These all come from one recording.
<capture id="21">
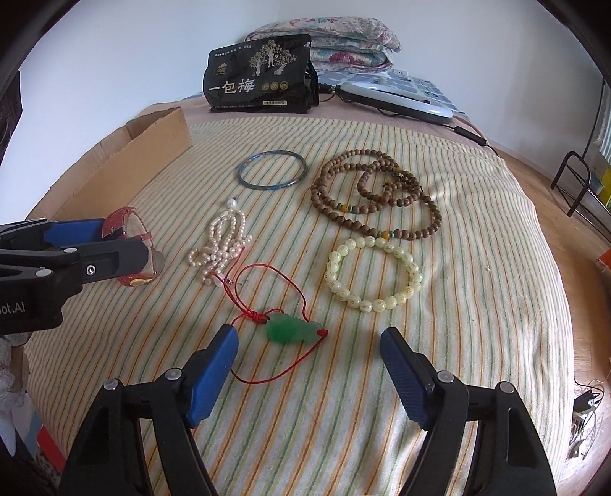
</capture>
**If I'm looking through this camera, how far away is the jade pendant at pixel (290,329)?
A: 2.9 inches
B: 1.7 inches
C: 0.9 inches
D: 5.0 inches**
D

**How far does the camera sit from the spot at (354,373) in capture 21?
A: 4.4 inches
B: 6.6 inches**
A

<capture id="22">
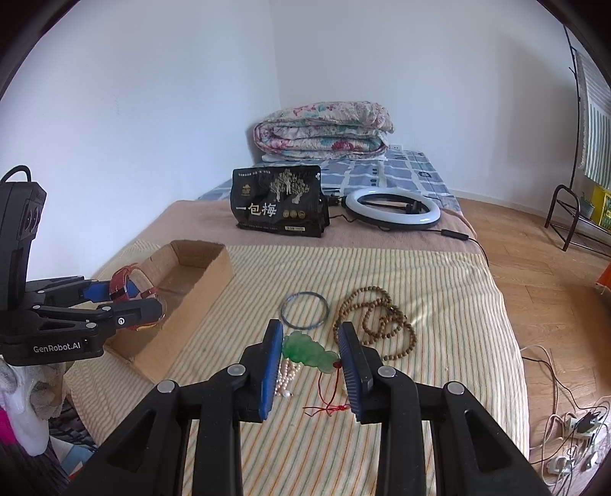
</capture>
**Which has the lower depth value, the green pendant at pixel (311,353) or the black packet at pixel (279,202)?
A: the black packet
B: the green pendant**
B

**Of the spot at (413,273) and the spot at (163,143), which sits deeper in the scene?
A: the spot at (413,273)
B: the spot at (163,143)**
B

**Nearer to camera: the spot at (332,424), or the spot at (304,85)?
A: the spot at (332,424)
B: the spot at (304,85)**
A

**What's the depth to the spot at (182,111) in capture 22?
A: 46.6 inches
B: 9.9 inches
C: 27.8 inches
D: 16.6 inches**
C

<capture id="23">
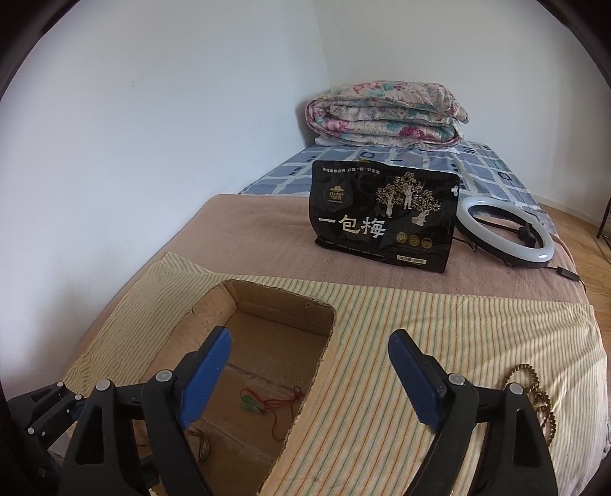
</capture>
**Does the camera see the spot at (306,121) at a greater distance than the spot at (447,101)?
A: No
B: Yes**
B

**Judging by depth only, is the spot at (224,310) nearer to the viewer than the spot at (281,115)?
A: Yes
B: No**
A

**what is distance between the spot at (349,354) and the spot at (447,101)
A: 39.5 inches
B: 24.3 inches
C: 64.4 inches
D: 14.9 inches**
A

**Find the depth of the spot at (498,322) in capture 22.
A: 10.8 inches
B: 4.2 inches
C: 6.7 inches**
A

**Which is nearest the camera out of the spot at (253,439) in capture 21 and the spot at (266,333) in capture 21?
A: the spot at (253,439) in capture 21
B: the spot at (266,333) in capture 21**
A

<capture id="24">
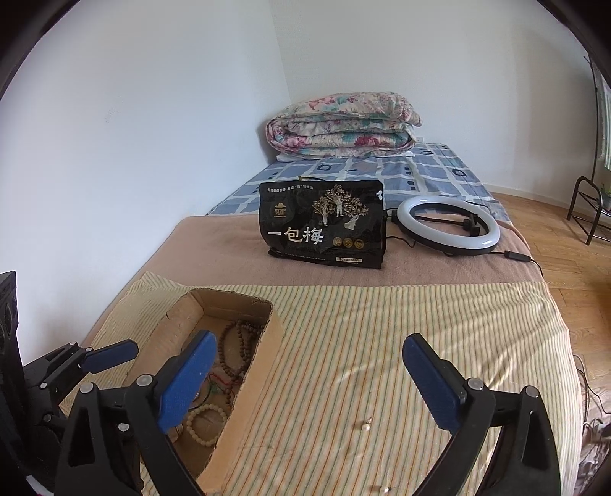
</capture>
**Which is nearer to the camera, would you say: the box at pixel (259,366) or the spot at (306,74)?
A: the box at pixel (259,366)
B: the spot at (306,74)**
A

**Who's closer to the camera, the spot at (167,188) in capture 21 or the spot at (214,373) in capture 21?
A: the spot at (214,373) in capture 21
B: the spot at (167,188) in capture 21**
A

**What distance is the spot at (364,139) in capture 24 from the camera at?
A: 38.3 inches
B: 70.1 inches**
A

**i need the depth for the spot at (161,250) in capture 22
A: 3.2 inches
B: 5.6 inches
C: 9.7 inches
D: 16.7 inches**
D

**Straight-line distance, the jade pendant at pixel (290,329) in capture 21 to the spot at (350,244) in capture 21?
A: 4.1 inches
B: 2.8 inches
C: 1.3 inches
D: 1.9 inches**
B

